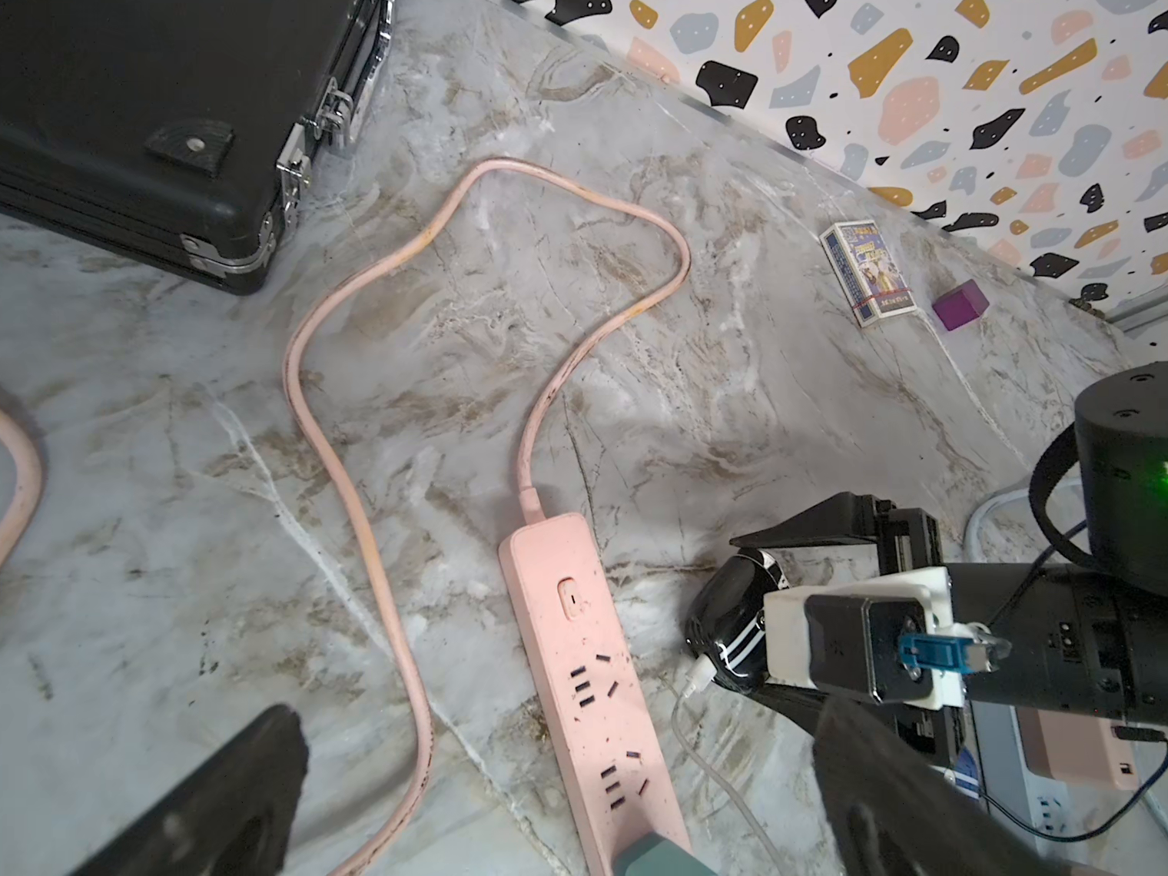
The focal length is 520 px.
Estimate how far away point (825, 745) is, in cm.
8.9
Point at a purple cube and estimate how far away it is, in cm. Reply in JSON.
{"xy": [960, 304], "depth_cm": 49.0}
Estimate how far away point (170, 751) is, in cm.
19.9
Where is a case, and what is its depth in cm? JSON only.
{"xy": [114, 96], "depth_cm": 20.2}
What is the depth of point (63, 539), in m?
0.206
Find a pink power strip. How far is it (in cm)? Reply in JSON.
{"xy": [611, 762], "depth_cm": 23.4}
